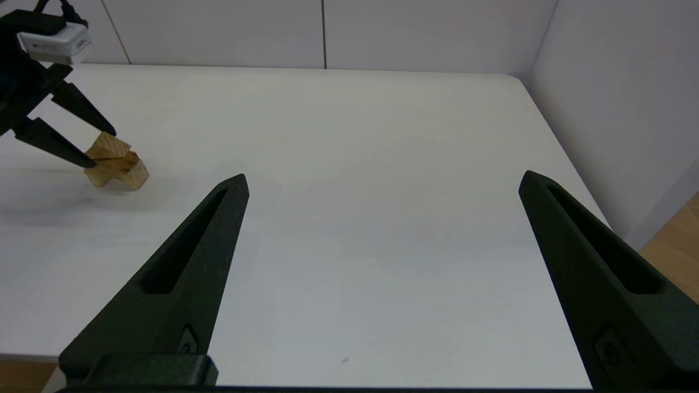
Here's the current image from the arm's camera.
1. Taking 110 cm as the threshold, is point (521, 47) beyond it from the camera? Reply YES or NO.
NO
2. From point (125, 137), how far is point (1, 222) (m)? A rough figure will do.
0.18 m
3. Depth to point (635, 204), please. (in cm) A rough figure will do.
41 cm
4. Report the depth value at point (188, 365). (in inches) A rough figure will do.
2 in
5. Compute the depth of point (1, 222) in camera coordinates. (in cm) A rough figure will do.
39 cm
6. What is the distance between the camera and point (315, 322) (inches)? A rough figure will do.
12 in
